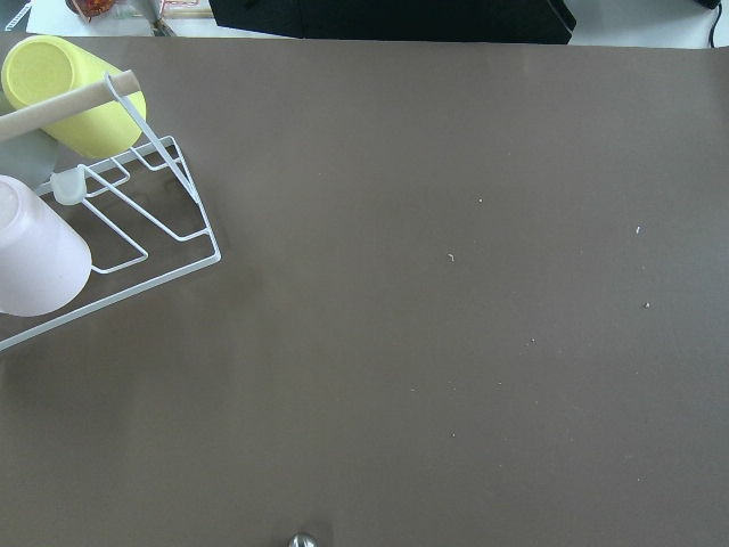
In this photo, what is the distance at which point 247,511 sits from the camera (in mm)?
424

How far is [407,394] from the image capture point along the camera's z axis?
450mm

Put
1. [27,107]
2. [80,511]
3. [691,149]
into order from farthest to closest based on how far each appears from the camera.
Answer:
[691,149], [80,511], [27,107]

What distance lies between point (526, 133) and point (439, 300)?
7.56 inches

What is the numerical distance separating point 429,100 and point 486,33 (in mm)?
110

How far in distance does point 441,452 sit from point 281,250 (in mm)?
225

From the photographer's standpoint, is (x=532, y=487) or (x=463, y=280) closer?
(x=532, y=487)

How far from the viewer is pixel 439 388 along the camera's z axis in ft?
1.482

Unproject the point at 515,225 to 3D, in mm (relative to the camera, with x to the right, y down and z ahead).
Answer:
(140, -48, 494)

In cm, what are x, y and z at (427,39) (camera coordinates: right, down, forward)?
(6.8, -25.9, 57.9)

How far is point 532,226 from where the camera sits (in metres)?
0.494

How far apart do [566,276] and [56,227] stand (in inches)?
16.18

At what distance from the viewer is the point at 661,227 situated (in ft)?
1.620

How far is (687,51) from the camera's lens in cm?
54.6

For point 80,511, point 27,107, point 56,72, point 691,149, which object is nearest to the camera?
point 27,107

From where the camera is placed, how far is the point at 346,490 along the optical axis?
42.9cm

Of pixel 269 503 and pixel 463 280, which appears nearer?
pixel 269 503

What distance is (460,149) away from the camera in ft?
1.690

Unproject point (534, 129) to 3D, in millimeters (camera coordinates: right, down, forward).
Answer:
(167, -145, 522)

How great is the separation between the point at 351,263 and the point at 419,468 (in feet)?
0.607

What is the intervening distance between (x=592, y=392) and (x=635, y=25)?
0.460m

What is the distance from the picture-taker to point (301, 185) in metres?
0.504

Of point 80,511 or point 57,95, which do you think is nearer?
point 57,95
